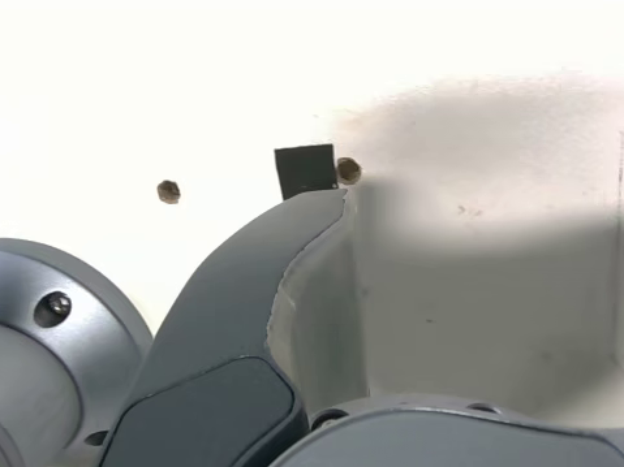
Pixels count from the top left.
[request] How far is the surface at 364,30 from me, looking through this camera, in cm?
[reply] Roughly 15.5 centimeters.
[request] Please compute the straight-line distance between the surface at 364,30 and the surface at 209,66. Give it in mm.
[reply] Best guess: 51 millimeters.
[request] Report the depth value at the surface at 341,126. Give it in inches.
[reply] Around 6.6 inches.
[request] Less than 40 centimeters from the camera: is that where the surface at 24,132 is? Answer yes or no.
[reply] Yes
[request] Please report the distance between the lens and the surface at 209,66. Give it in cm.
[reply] That's 16.7 centimeters.
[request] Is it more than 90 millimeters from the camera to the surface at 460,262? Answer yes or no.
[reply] Yes
